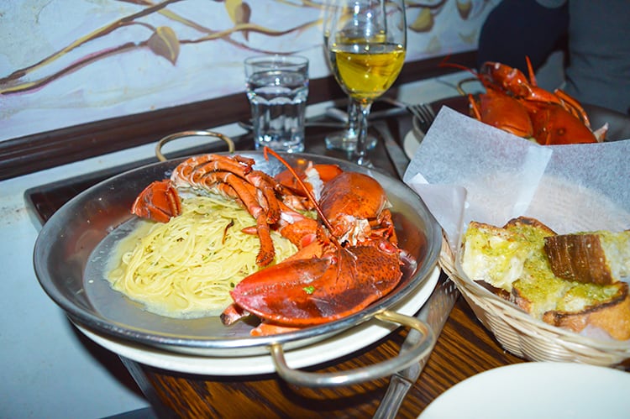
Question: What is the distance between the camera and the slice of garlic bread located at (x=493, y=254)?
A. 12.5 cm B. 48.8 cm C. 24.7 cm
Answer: B

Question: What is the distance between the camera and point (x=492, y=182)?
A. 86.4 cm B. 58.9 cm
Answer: B

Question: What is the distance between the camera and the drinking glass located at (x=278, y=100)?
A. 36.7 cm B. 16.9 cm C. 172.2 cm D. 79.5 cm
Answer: D

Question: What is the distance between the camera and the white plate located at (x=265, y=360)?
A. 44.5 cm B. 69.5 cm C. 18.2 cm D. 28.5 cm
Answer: A

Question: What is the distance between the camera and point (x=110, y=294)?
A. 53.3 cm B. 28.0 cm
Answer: A

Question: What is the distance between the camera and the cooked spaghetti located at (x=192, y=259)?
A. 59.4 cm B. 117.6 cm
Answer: A

